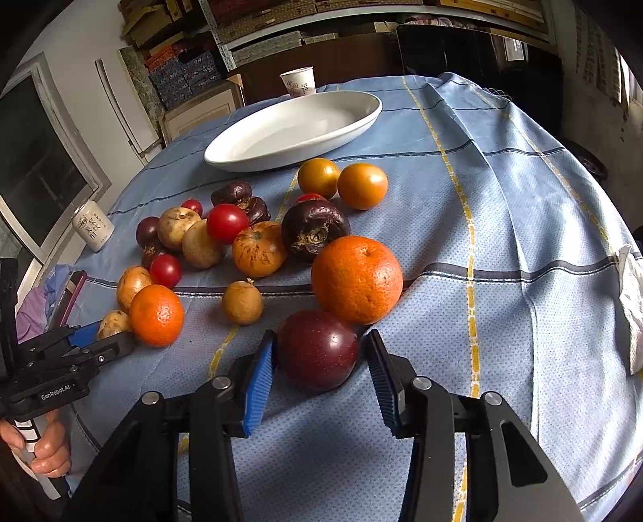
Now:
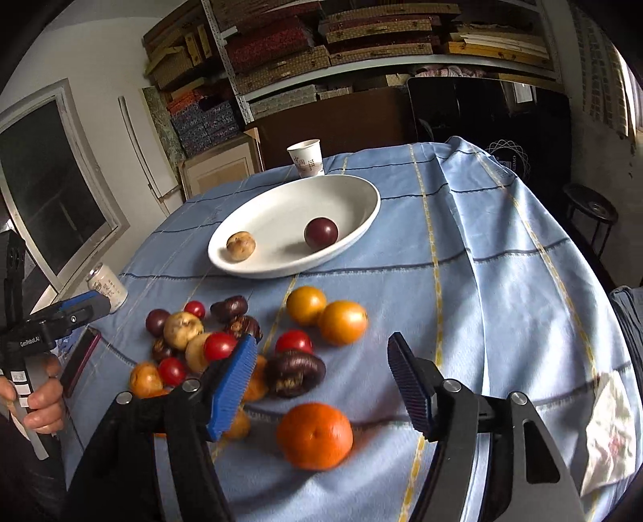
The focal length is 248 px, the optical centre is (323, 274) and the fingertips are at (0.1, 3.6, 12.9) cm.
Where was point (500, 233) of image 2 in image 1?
[500, 137]
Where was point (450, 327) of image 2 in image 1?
[471, 191]
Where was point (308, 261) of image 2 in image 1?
[314, 142]
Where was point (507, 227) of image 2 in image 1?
[506, 133]
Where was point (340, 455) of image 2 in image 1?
[394, 299]
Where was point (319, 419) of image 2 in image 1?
[368, 240]
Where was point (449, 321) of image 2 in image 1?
[468, 187]
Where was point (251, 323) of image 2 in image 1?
[258, 203]
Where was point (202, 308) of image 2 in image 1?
[199, 206]
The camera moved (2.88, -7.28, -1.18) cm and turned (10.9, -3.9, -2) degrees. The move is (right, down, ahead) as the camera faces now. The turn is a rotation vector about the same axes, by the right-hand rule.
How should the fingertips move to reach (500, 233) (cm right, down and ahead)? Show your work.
Same point in image 1: (500, 137)
Lens distortion: too large to triangulate
Estimated depth ≈ 24.1 cm
Right of the camera ≈ 21.4 cm
Down from the camera ≈ -4.9 cm
From the fingertips = (right, down, depth) - fingertips = (21.4, -4.9, 24.1) - (0.1, 3.6, 12.9) = (21.3, -8.5, 11.2) cm
Between the fingers? no
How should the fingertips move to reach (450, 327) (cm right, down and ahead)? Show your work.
Same point in image 1: (471, 191)
Lens distortion: too large to triangulate
Estimated depth ≈ 18.0 cm
Right of the camera ≈ 10.3 cm
Down from the camera ≈ 4.3 cm
From the fingertips = (right, down, depth) - fingertips = (10.3, 4.3, 18.0) - (0.1, 3.6, 12.9) = (10.2, 0.7, 5.1) cm
Between the fingers? no
